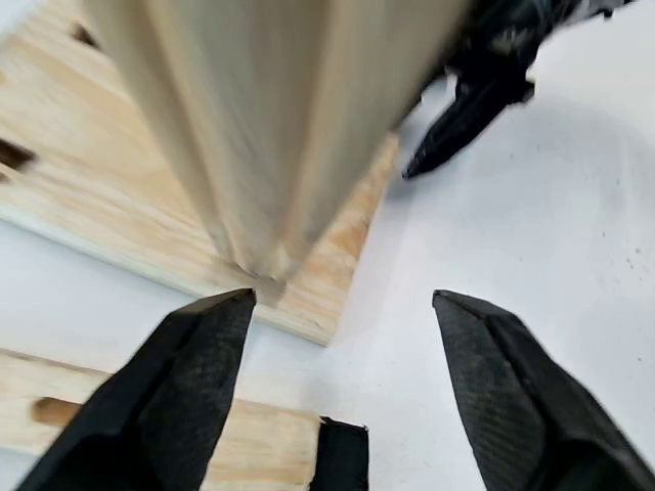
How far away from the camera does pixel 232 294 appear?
0.294 feet

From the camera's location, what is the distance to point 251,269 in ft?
0.489

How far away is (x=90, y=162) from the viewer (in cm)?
15.4

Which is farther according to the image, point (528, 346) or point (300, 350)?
point (300, 350)

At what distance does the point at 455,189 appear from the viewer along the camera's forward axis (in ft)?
0.735

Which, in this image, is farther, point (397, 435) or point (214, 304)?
point (397, 435)

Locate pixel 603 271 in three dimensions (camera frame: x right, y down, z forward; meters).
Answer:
(0.191, 0.002, 0.222)

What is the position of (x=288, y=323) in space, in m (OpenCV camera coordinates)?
(-0.025, 0.028, 0.158)

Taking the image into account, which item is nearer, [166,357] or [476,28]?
[166,357]

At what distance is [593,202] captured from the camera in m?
0.245

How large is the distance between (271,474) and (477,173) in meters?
0.230

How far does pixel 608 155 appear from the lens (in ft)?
0.881

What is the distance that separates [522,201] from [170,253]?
9.32 inches

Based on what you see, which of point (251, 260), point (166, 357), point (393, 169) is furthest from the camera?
point (393, 169)

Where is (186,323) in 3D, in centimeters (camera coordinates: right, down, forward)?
(-3.3, 1.2, 6.8)

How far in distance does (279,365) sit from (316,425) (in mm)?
35

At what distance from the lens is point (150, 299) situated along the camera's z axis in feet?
0.520

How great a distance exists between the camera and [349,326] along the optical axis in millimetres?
175

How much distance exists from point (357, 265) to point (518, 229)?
0.124 metres

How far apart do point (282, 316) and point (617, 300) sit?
230mm

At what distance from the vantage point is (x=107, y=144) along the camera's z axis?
0.521 ft

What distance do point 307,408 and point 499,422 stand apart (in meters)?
0.110

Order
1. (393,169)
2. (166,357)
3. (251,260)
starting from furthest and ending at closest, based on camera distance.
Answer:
1. (393,169)
2. (251,260)
3. (166,357)
